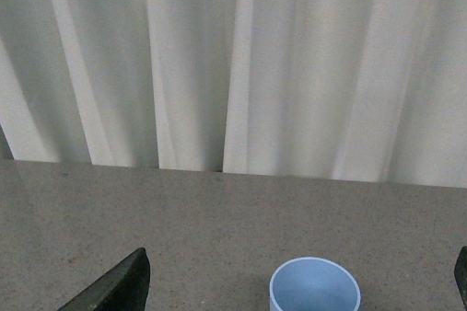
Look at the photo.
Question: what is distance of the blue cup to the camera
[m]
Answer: ~0.37 m

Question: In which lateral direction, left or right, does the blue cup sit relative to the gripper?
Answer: right

